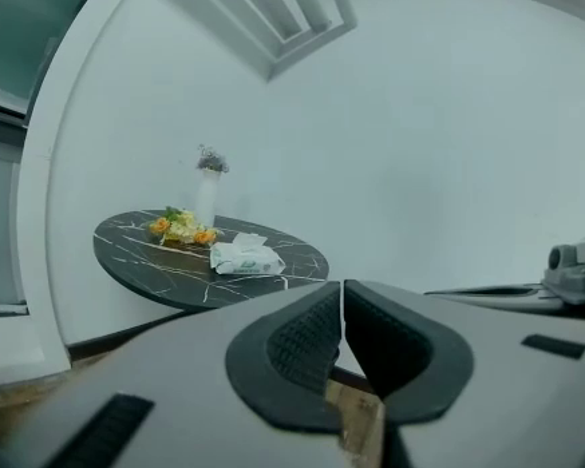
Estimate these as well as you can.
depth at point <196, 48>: 0.671 meters.
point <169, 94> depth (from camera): 0.701 meters.
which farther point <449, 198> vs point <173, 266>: Point <449, 198>.
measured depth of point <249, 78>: 0.979 meters.
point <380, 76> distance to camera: 0.728 meters.
